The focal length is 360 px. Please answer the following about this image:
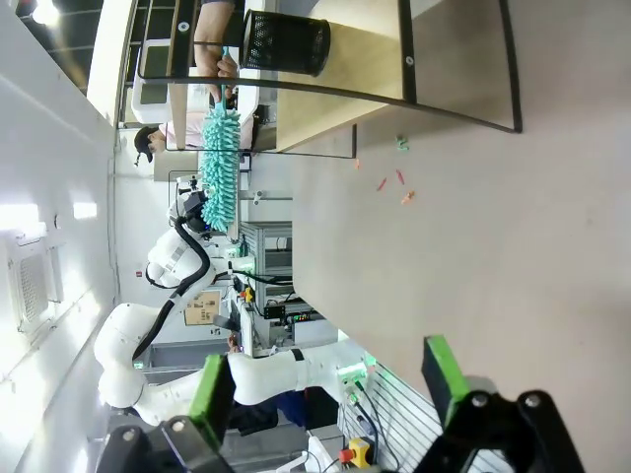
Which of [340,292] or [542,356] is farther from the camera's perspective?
[340,292]

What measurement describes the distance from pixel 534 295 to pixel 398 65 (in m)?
0.286

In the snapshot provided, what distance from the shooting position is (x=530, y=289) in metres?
0.356

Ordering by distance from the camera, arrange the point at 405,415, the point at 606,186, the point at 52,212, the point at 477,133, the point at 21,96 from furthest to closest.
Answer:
the point at 52,212 > the point at 21,96 > the point at 405,415 > the point at 477,133 > the point at 606,186

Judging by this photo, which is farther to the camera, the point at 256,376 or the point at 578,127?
the point at 256,376

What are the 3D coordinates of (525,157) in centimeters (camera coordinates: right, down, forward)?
(24.8, -10.3, 35.1)

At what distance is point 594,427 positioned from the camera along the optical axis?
24.1 centimetres

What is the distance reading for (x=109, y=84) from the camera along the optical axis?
457.9cm

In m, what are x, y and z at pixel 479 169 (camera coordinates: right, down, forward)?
(0.229, -0.104, 0.438)

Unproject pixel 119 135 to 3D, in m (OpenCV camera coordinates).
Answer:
(-3.142, -1.865, 5.215)

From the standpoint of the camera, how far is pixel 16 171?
246.5cm

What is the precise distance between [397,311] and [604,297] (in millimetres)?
465

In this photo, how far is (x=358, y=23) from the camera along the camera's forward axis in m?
0.348

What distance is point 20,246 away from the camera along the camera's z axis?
2.507 metres

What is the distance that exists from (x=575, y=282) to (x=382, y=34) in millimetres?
312

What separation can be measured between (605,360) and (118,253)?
6.197m

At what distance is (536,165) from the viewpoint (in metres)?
0.336

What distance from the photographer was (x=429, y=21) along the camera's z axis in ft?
1.621

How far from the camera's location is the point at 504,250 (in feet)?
1.317

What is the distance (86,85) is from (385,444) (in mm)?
5921

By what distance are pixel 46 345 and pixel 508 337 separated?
3.757m

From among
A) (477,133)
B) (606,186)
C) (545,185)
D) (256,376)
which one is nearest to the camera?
(606,186)
